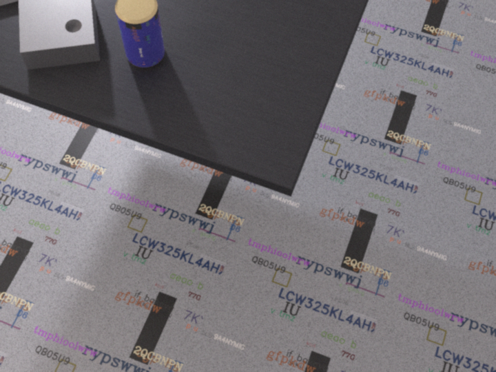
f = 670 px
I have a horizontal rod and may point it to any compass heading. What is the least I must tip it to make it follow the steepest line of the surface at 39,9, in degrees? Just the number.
0

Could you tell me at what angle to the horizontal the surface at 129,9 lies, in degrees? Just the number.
0

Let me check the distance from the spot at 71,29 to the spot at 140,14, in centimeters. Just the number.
16

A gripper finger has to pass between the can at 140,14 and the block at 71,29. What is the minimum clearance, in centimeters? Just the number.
4

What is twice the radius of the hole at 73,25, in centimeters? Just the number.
3

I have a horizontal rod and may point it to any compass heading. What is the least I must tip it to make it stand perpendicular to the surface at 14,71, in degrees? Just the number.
90

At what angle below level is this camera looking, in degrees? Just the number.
65

